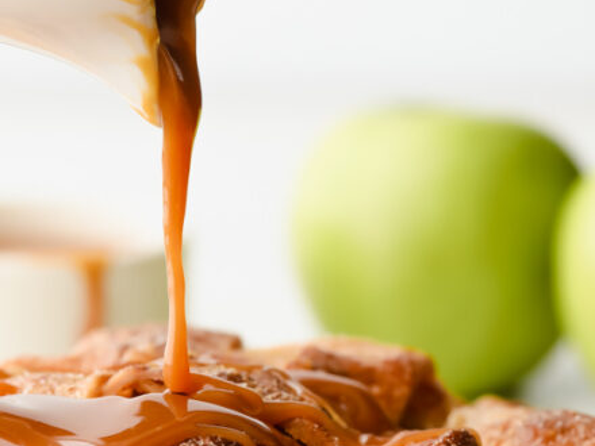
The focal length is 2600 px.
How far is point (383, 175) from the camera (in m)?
0.650
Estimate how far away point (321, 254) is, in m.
0.658
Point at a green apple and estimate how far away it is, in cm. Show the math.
Position in the image: (434, 237)
Endpoints: (329, 134), (548, 348)
Size in pixels = sqrt((548 - 329)^2 + (348 - 134)^2) = 306 px
Physical size: about 7.6 cm
Distance = focal length * physical size / size in pixels = 2600 * 7.6 / 306 = 64.6 cm
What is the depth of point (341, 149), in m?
0.668
